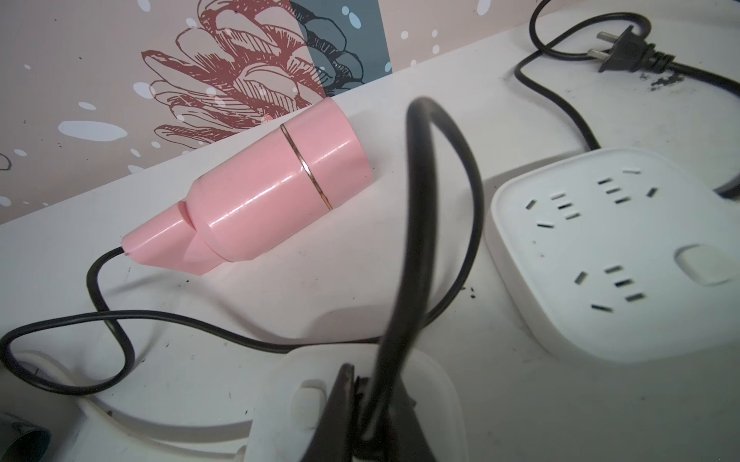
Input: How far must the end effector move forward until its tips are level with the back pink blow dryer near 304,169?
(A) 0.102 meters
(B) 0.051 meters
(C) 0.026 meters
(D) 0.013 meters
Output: A
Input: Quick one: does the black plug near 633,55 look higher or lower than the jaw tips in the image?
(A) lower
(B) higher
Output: B
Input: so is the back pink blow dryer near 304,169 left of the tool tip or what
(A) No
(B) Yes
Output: B
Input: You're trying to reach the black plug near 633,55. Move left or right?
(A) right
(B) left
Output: A
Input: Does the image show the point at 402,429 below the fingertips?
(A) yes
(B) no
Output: A
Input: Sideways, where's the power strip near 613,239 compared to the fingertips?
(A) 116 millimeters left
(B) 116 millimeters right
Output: B
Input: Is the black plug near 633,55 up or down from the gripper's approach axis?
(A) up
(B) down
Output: A
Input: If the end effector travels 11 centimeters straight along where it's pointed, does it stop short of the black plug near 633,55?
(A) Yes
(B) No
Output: A
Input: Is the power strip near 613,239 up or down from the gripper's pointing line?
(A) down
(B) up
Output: B
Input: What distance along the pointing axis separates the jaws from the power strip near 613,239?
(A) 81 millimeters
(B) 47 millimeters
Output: B
